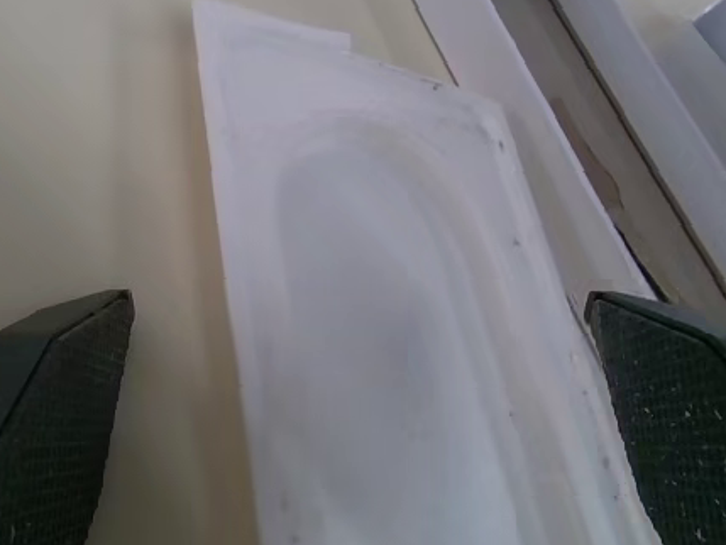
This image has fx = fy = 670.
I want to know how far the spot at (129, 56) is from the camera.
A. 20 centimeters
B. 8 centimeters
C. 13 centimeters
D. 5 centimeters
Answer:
C
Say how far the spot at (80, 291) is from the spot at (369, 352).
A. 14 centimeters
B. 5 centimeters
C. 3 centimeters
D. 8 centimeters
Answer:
B
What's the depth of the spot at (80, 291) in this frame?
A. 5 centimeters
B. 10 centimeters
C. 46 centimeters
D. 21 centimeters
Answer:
B
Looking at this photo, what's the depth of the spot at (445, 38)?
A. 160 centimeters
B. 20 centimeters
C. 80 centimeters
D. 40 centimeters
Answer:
B
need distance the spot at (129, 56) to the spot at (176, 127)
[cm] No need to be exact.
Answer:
2 centimeters
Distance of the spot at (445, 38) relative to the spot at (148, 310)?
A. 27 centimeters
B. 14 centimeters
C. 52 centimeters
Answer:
B
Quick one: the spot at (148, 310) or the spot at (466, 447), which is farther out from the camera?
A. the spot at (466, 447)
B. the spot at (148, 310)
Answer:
A
